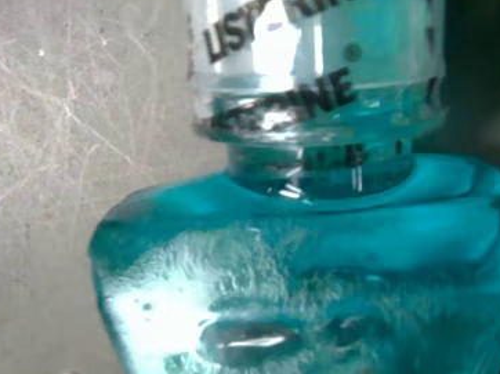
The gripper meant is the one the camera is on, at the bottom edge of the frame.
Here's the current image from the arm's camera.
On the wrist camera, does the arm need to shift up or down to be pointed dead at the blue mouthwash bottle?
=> up
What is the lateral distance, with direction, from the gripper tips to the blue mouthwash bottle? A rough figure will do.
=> right: 4mm
